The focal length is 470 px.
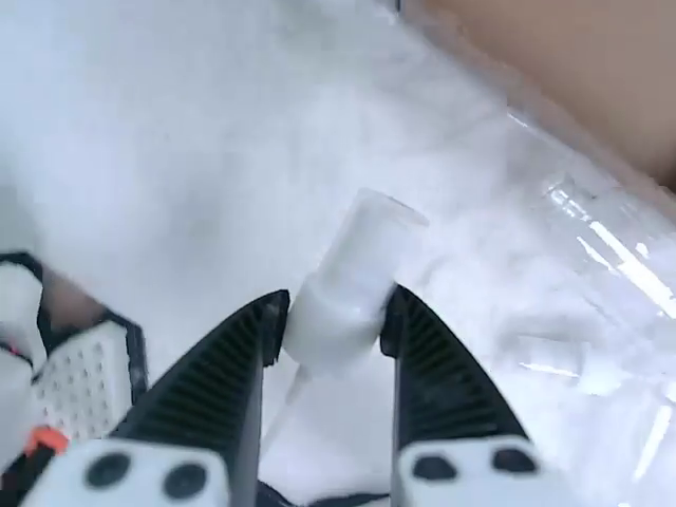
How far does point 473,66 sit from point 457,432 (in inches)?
5.87

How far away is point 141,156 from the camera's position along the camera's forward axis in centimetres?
21.3

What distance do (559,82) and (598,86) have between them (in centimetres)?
1.4

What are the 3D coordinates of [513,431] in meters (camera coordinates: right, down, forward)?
(0.030, 0.032, 0.086)

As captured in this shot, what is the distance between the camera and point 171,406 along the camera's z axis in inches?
3.59

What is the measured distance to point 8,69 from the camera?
0.208 m

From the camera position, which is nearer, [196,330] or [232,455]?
[232,455]

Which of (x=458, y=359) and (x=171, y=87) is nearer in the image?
(x=458, y=359)

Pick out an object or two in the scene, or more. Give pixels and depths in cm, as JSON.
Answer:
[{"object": "cardboard wall", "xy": [560, 63], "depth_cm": 18.1}]

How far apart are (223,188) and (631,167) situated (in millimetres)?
170

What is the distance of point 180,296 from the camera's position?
0.229 meters

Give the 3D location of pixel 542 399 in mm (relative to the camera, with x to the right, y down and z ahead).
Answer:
(92, 69, 226)

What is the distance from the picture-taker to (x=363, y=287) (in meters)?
0.127

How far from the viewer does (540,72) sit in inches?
7.23

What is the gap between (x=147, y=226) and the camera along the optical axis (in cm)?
22.0

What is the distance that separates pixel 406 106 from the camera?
19.2 cm

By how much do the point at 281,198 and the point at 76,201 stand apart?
9.7 centimetres
